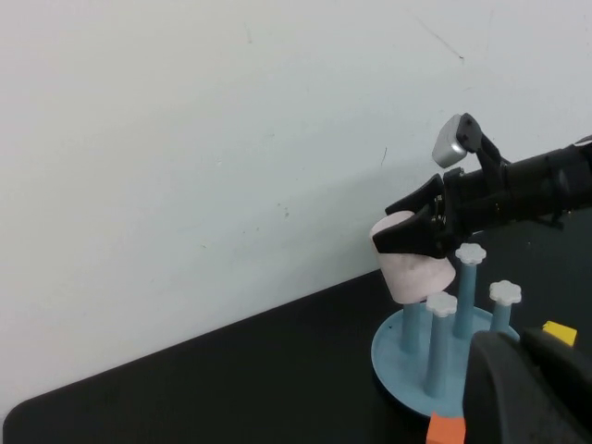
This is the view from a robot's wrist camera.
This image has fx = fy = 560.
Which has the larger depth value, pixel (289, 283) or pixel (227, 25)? pixel (289, 283)
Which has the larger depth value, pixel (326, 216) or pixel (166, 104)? pixel (326, 216)
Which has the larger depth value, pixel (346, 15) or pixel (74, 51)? pixel (346, 15)
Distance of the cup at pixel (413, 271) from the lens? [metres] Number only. 0.588
